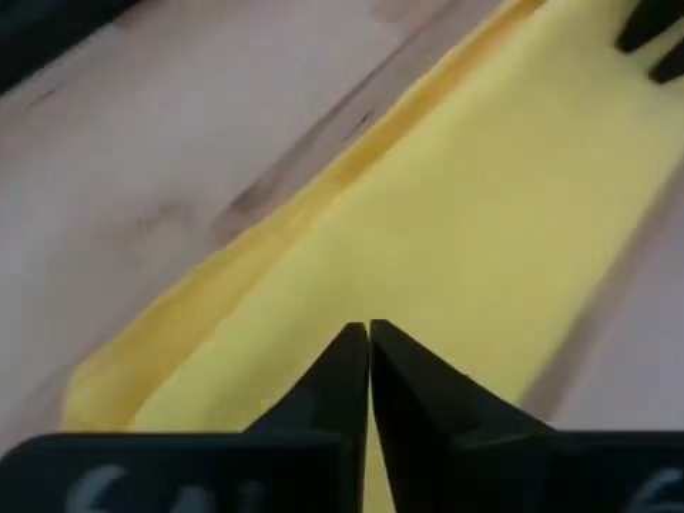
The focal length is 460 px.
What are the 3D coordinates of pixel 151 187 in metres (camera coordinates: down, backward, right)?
(-0.025, -0.162, -0.068)

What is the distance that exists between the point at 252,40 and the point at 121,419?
0.505 ft

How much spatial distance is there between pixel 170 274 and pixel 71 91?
85 mm

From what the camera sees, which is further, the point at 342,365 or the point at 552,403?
the point at 552,403

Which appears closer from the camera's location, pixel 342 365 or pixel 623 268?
pixel 342 365

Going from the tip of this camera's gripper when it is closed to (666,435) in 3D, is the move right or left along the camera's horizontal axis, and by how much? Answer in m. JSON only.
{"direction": "right", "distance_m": 0.020}

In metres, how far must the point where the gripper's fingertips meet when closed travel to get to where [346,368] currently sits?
0.032

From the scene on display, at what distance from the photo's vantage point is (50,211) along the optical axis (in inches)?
6.05

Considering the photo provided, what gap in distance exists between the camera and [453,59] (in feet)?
0.665

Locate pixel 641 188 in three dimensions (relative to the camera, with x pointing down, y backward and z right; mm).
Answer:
(-28, -193, 122)

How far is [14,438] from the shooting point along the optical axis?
0.128 meters

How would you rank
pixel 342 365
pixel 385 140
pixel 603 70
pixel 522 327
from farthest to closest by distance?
pixel 603 70 > pixel 385 140 > pixel 522 327 > pixel 342 365

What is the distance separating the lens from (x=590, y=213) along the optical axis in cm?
18.5

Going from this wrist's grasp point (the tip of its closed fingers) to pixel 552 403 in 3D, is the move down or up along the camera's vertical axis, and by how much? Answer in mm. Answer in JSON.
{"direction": "down", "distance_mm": 29}

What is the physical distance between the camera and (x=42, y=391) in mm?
134

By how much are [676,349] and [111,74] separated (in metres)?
0.235

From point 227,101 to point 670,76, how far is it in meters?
0.183

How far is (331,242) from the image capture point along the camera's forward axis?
16.4 cm

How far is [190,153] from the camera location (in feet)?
0.555

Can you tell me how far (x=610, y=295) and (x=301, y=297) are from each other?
0.114 m

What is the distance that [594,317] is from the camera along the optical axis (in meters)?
0.169

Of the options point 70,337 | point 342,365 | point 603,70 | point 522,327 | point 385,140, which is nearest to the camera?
point 342,365

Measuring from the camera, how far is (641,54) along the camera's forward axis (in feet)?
0.712

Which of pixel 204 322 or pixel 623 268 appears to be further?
pixel 623 268

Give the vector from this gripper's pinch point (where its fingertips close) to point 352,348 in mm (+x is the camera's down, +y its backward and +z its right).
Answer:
(-3, 23, -3)

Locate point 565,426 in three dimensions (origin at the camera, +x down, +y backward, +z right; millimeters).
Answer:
(56, -153, 73)

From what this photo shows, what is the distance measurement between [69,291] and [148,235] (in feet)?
0.101
